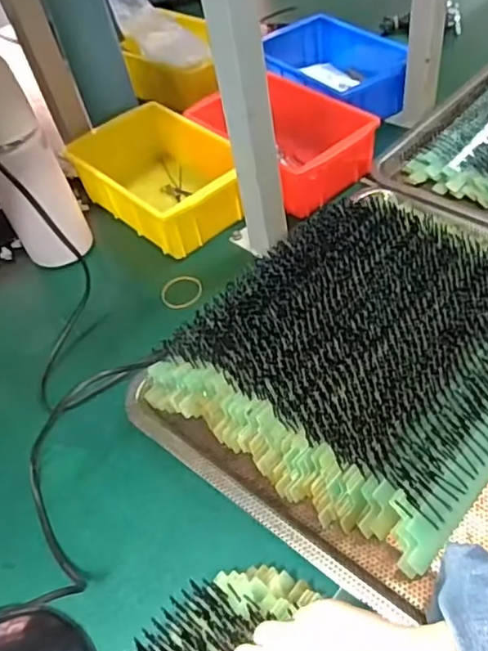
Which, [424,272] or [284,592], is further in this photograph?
[424,272]

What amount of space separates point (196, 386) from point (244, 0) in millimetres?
291

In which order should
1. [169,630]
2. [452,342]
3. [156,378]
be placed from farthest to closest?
[156,378]
[452,342]
[169,630]

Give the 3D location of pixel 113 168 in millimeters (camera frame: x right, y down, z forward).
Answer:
(-158, -188, 771)

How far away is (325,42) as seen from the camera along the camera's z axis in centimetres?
87.2

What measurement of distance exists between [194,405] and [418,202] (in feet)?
1.08

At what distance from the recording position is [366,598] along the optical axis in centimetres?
35.4

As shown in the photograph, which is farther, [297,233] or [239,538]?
[297,233]

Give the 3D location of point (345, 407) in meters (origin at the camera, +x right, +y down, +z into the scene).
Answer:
(0.079, 0.065, 0.440)

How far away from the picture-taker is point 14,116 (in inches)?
23.29

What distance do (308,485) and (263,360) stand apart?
0.374ft

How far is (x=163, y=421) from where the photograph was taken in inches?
19.58

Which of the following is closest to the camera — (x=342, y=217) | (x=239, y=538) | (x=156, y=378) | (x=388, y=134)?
(x=239, y=538)

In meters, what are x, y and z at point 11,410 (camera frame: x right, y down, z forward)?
(-0.212, 0.081, 0.550)

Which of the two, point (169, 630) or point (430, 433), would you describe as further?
point (430, 433)

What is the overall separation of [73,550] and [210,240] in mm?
358

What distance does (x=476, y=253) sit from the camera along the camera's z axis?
1.735ft

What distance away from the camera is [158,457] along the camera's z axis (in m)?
0.48

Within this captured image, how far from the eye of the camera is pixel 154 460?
47.9 centimetres

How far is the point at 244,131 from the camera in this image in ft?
1.71

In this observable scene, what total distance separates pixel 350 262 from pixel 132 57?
0.48m

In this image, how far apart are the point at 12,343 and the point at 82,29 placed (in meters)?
0.38

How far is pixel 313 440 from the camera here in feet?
1.40
